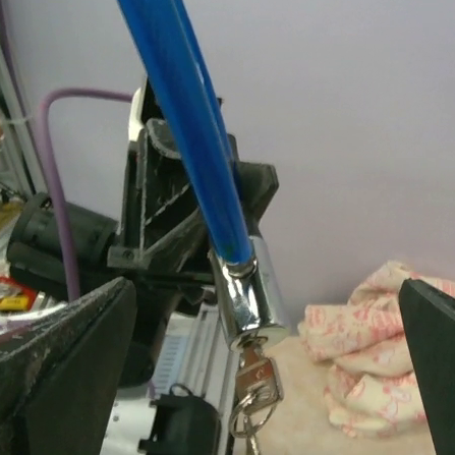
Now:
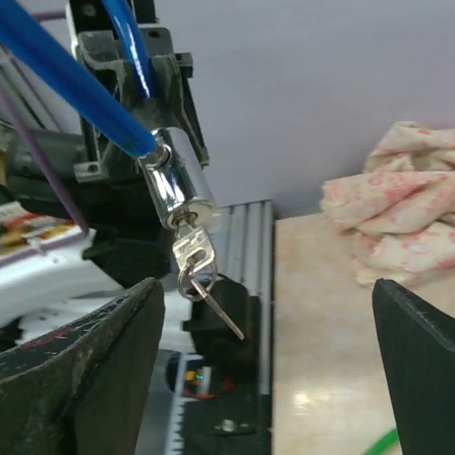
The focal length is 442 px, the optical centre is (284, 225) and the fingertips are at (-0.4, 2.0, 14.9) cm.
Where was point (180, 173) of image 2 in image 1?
[259, 290]
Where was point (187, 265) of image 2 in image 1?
[247, 399]
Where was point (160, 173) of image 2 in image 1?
[241, 285]
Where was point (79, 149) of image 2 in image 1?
[115, 230]
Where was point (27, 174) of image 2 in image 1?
[34, 244]
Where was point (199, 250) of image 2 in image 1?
[262, 385]
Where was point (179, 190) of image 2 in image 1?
[256, 309]
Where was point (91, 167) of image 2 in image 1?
[125, 253]
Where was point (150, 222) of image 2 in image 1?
[151, 323]
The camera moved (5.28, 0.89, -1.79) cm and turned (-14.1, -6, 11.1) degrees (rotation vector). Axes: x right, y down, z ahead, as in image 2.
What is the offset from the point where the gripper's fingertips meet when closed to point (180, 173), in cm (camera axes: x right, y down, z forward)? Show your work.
Same point in image 1: (259, 290)
Lens distortion: small
Corrected for the turn = (259, 290) rotated by (14.1, 6, -11.1) degrees = (308, 180)
Disparity in x = 308 − 180 = 128 px
Pixels from centre = 308 − 284 = 24 px
Depth = (focal length × move right − pixels from centre × move ahead) / disparity = (442 × 5.28 − 24 × (-1.79)) / 128 = (2333.76 − (-42.96)) / 128 = 2376.72 / 128 = 18.6 cm
Right of the camera = (x − centre x) × depth / focal length = (180 − 284) × 18.6 / 442 = -4.4 cm
Down from the camera = (y − centre y) × depth / focal length = (173 − 225) × 18.6 / 442 = -2.2 cm
From the fingertips = (right, down, depth) − fingertips = (-4.4, -2.2, 18.6) − (-0.4, 2.0, 14.9) = (-4.0, -4.2, 3.7) cm
Between the fingers? no
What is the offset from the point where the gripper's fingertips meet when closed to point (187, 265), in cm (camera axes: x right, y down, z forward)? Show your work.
Same point in image 1: (247, 399)
Lens distortion: small
Corrected for the turn = (247, 399) rotated by (14.1, 6, -11.1) degrees = (316, 282)
Disparity in x = 316 − 187 = 129 px
Pixels from centre = 316 − 284 = 32 px
Depth = (focal length × move right − pixels from centre × move ahead) / disparity = (442 × 5.28 − 32 × (-1.79)) / 129 = (2333.76 − (-57.28)) / 129 = 2391.04 / 129 = 18.5 cm
Right of the camera = (x − centre x) × depth / focal length = (187 − 284) × 18.5 / 442 = -4.1 cm
Down from the camera = (y − centre y) × depth / focal length = (265 − 225) × 18.5 / 442 = 1.7 cm
From the fingertips = (right, down, depth) − fingertips = (-4.1, 1.7, 18.5) − (-0.4, 2.0, 14.9) = (-3.7, -0.3, 3.6) cm
Between the fingers? no
